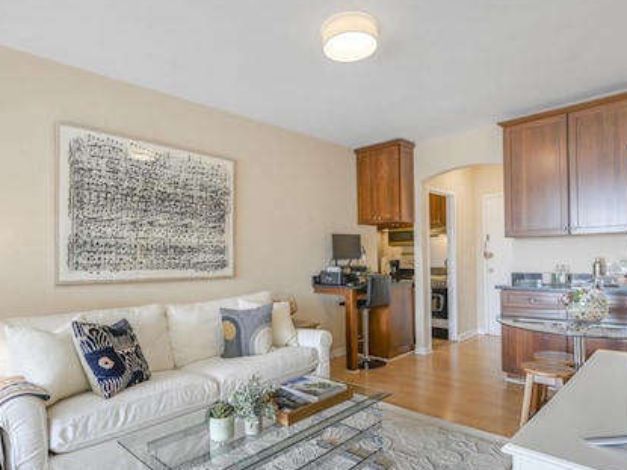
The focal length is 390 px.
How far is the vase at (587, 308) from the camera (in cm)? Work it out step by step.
Edge pixels: (566, 308), (608, 308)
Physical span: about 24.4 cm
Span in pixels = 608 - 566 = 42 px
Distance = focal length * physical span / span in pixels = 390 * 24.4 / 42 = 226.6 cm
